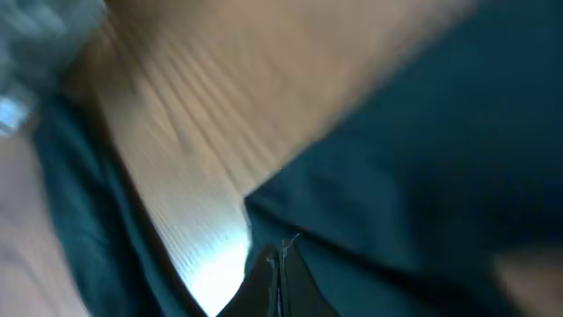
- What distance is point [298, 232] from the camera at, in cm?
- 18.2 cm.
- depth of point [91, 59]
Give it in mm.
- 284 mm.
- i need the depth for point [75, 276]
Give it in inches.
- 9.4 in.
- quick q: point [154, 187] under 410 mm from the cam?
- Yes.
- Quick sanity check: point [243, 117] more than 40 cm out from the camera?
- No.
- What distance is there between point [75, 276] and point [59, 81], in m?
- 0.198 m.
